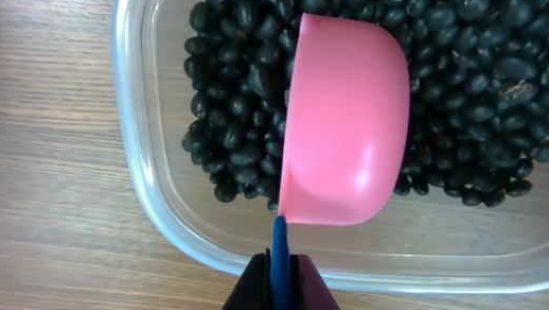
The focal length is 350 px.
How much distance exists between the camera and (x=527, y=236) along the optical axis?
0.632 ft

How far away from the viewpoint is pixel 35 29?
0.17 metres

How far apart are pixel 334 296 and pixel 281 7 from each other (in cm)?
18.4

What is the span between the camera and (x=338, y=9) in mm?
117

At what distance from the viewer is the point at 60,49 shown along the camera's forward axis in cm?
17.0

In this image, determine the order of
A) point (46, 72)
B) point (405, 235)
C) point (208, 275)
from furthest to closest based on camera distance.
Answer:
point (208, 275), point (405, 235), point (46, 72)

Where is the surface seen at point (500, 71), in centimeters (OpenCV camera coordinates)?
(7.9, -2.9, 11.6)

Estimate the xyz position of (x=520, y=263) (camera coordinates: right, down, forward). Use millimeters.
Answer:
(147, 65, 201)

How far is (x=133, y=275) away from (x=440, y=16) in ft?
0.75

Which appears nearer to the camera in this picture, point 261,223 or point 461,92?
point 461,92

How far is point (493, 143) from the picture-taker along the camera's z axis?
131 mm

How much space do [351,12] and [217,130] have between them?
2.53 inches

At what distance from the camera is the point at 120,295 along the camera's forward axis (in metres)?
0.24

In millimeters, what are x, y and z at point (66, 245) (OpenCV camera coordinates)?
(-134, 58, 225)

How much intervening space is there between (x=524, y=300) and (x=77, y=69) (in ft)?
0.96

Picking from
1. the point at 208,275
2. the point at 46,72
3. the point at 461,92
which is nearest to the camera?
the point at 461,92

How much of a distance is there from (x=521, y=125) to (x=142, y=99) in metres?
0.17

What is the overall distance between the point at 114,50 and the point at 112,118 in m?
0.04

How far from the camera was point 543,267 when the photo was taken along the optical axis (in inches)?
7.91

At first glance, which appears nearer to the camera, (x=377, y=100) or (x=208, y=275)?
(x=377, y=100)

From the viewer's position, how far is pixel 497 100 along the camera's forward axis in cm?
12.2

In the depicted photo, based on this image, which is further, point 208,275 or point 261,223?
point 208,275

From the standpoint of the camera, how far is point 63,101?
0.597ft
